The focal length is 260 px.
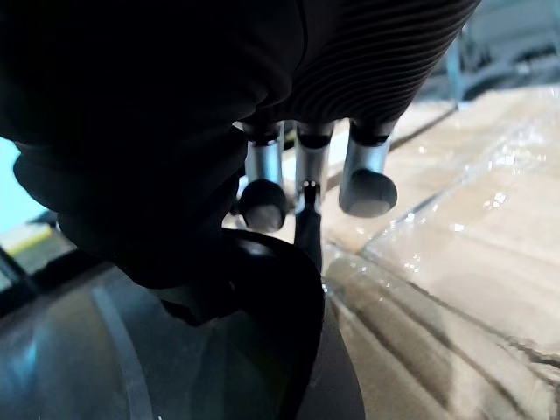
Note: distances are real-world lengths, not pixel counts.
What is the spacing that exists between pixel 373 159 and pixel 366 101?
0.028 metres

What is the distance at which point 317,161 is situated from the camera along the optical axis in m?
0.140

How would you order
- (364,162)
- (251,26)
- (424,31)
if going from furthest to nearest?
(364,162)
(424,31)
(251,26)

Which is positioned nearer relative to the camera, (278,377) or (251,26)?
(251,26)

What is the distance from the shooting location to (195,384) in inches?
4.11

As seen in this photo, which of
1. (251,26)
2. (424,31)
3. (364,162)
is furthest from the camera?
(364,162)

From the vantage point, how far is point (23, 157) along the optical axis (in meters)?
0.078

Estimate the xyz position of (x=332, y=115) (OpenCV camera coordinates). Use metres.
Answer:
(0.026, -0.048, 0.118)

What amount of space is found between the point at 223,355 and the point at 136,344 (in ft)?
0.267

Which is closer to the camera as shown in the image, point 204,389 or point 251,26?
point 251,26

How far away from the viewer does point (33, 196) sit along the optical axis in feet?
0.242

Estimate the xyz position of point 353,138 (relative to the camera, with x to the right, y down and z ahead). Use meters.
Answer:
(0.037, -0.039, 0.121)

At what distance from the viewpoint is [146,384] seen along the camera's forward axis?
15.5 cm

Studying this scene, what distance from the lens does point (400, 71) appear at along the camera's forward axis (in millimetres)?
95

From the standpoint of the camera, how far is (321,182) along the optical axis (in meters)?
0.147

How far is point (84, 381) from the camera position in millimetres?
165

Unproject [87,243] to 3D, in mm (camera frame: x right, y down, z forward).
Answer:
(-55, 6, 77)

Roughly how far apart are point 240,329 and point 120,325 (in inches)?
4.36

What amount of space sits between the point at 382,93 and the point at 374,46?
2.1cm

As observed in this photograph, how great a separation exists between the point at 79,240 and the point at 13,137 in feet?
0.101

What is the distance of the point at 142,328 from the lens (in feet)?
0.513

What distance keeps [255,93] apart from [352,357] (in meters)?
0.126

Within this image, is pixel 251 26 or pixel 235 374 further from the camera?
pixel 235 374
